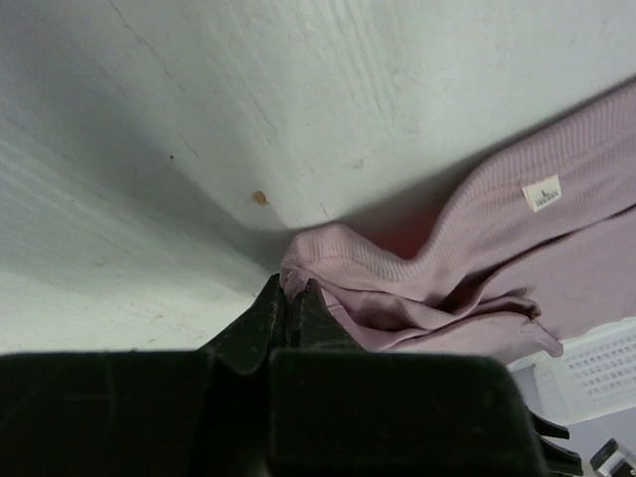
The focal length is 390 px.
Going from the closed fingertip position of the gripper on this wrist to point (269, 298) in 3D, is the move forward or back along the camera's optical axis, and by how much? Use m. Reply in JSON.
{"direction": "back", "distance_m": 0.032}

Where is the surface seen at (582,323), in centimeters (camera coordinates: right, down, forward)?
(29.9, 8.9, 42.3)

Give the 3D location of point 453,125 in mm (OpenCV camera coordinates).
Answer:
(40, -33, 110)

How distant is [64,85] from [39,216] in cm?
4.1

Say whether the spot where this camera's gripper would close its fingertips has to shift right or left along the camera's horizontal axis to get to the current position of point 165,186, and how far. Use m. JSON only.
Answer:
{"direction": "left", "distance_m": 0.032}

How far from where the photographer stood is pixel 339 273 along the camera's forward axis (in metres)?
0.148

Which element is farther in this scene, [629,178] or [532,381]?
[532,381]

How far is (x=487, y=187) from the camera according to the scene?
131mm

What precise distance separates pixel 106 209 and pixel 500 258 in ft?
0.570

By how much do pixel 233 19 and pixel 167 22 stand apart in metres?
0.011

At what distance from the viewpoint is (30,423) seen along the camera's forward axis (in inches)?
1.23

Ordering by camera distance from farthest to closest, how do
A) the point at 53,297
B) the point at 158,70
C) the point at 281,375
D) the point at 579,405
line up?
the point at 579,405
the point at 53,297
the point at 158,70
the point at 281,375

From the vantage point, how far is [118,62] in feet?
0.232

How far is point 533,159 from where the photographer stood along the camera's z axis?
0.125 metres

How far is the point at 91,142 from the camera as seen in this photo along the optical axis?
0.274 ft

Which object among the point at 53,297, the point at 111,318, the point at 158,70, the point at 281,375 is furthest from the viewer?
the point at 111,318

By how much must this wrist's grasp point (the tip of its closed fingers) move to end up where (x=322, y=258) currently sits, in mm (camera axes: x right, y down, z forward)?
(10, -11, -13)

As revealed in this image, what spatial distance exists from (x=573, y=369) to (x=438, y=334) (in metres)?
0.515

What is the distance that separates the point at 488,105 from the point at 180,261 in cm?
10.6

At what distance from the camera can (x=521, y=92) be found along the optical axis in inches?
4.19

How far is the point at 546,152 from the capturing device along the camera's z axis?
124mm

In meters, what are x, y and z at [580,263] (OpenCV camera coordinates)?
(0.167, 0.013, 0.238)

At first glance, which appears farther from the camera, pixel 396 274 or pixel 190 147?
pixel 396 274

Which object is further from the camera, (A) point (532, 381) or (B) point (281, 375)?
(A) point (532, 381)

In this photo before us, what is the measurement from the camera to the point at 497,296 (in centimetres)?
23.9

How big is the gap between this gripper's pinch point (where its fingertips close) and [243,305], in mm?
37

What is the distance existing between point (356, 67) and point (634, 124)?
0.106 meters
